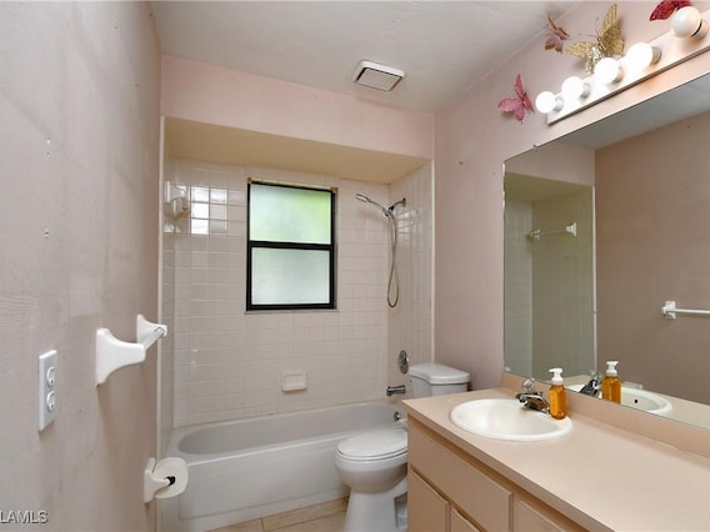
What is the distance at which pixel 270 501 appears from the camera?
6.88 ft

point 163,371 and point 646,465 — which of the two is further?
point 163,371

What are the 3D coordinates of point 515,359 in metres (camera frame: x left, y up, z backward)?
(-0.81, -0.47, -1.76)

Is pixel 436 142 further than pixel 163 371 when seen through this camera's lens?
Yes

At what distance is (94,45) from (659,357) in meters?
1.89

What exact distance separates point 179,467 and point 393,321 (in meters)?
1.84

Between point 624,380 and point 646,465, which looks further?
point 624,380

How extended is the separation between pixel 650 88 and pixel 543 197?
571mm

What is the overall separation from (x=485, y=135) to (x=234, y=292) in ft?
6.56

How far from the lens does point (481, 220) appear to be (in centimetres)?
199

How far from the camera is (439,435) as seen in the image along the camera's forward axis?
4.50 feet

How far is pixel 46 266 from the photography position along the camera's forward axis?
57cm

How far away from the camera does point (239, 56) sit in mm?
1878

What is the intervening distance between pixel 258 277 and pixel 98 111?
6.64ft

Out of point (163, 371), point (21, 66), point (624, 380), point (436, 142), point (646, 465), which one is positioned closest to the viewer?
point (21, 66)

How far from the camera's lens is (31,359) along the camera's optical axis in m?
0.52

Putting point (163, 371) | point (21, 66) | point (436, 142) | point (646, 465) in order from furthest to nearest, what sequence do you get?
point (436, 142)
point (163, 371)
point (646, 465)
point (21, 66)

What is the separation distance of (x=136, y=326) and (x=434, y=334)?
1741 mm

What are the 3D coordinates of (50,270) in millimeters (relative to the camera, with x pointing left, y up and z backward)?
(498, -7, -587)

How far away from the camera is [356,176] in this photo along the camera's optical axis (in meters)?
2.89

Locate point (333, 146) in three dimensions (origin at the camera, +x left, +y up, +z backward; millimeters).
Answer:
(136, 758, -2243)

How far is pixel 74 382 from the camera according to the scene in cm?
68

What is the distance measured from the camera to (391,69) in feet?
6.37
